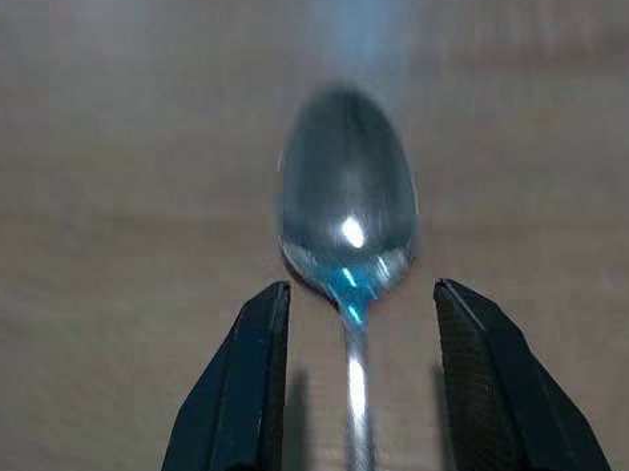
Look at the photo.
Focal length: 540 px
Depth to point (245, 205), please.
15.7 cm
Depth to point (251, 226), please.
15.2 cm
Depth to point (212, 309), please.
13.9 cm
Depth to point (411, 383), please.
12.4 cm
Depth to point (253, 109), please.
18.3 cm
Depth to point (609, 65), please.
18.8 cm
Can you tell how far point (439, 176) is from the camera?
15.9 cm
